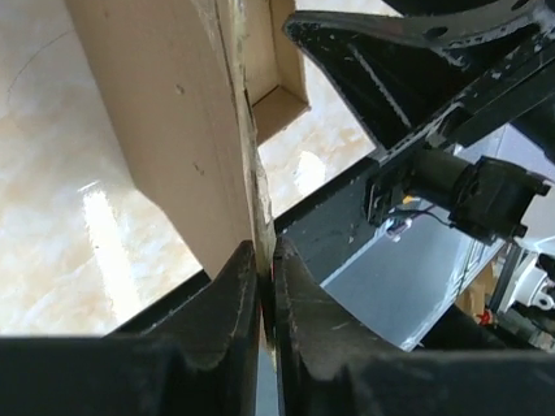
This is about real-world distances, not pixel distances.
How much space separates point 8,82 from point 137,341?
23.2 cm

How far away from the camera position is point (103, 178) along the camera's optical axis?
11.53 inches

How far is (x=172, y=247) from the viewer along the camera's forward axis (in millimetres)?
368

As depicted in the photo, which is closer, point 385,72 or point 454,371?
point 454,371

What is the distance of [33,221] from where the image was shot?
0.888 ft

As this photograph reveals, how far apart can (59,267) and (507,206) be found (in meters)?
0.431

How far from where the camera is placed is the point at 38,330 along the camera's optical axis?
1.015 ft

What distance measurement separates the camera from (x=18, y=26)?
0.717 ft

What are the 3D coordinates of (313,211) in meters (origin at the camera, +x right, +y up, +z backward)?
(0.035, -0.003, -0.495)

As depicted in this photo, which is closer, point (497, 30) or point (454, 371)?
point (454, 371)

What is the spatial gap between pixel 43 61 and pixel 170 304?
22.1cm

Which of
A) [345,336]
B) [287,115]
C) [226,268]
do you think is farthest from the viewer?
[287,115]

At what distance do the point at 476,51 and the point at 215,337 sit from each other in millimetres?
150

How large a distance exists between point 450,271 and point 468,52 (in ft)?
2.886

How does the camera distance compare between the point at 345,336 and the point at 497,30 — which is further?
the point at 497,30

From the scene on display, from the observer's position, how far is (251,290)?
0.346ft

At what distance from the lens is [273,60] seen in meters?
0.350

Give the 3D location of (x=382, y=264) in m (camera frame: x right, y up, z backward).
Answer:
(0.143, -0.077, -0.702)

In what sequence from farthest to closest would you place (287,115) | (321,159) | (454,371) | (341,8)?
1. (321,159)
2. (341,8)
3. (287,115)
4. (454,371)

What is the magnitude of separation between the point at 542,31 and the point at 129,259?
0.273 meters

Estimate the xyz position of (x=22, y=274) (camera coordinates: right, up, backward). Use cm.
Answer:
(-14.4, -3.8, -28.2)

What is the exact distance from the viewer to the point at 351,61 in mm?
227

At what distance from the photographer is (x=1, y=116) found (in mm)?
232
